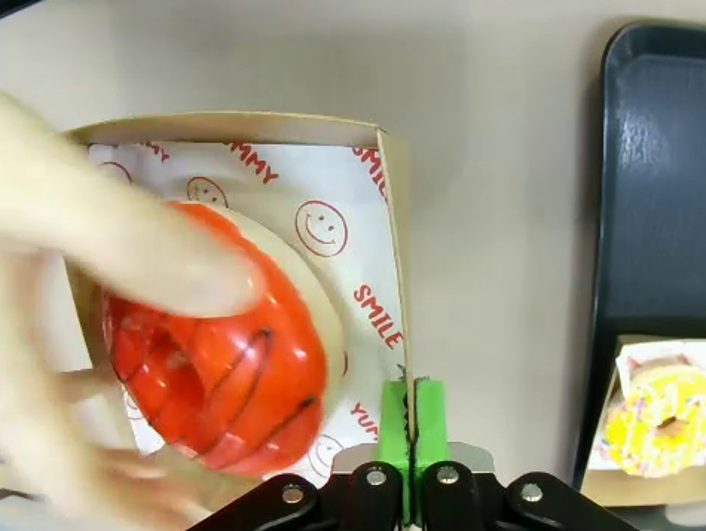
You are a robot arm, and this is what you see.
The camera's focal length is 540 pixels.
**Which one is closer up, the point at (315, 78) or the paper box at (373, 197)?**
paper box at (373, 197)

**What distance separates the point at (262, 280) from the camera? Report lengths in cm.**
13.6

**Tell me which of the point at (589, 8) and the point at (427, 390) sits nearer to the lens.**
point at (427, 390)

